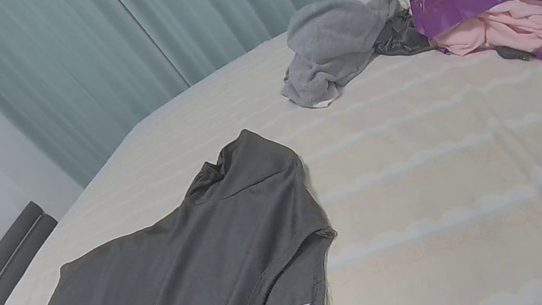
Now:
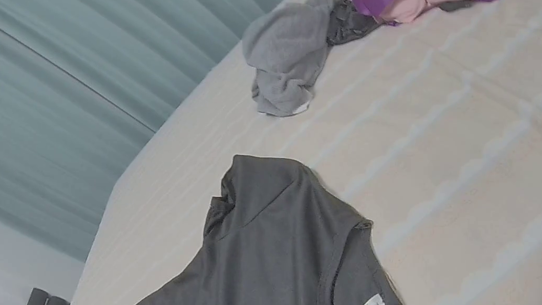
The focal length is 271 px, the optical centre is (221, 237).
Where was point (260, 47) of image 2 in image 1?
[304, 32]
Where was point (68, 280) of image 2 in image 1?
[64, 203]
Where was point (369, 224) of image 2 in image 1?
[332, 234]
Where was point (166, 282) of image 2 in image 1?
[139, 229]
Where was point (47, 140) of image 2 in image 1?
[84, 63]
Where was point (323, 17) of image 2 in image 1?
[378, 22]
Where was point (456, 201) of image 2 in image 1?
[426, 242]
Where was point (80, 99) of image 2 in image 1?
[127, 32]
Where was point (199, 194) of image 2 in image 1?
[200, 156]
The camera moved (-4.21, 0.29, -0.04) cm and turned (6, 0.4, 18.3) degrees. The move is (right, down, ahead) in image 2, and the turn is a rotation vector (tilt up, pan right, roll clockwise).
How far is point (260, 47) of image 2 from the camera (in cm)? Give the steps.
Same point in image 1: (304, 32)
Lens distortion: too large to triangulate
Depth ≈ 42.3 cm
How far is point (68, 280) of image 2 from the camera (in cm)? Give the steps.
Same point in image 1: (64, 203)
Lens distortion: too large to triangulate
Depth ≈ 251.4 cm
